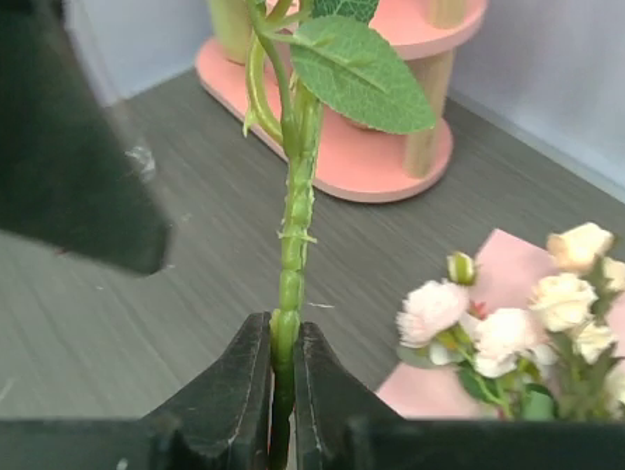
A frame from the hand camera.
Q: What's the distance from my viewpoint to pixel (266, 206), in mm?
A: Approx. 601 millimeters.
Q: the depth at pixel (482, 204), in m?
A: Approx. 0.593 meters.
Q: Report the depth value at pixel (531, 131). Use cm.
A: Approx. 68.1 centimeters.
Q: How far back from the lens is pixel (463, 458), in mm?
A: Approx. 32 millimeters.
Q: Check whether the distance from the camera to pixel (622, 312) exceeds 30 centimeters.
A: Yep.
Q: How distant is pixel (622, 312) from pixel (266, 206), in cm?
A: Approx. 36.0 centimeters.
